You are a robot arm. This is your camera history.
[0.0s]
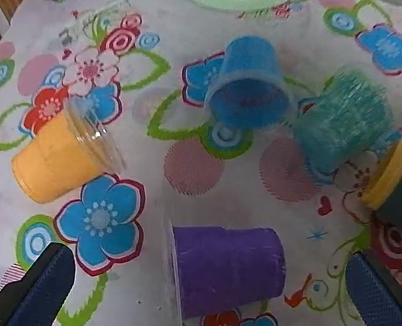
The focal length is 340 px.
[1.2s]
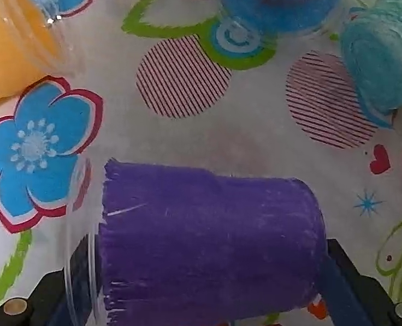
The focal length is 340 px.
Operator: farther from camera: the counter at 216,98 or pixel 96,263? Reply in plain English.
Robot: The counter at 216,98 lies farther out.
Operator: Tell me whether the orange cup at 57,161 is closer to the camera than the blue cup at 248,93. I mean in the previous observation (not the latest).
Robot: Yes.
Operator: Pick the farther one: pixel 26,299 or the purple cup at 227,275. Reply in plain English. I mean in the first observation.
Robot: I'd go with the purple cup at 227,275.
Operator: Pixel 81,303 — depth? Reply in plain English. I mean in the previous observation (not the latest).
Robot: Maybe 25.3cm.
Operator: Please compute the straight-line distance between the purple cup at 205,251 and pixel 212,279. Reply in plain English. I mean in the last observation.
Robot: Around 0.9cm.
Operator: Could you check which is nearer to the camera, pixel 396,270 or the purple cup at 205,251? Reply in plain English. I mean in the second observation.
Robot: The purple cup at 205,251 is closer to the camera.
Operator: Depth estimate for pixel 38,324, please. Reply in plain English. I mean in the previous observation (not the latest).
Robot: That's 8.4cm.
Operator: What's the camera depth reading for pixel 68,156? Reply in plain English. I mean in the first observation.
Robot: About 25.1cm.
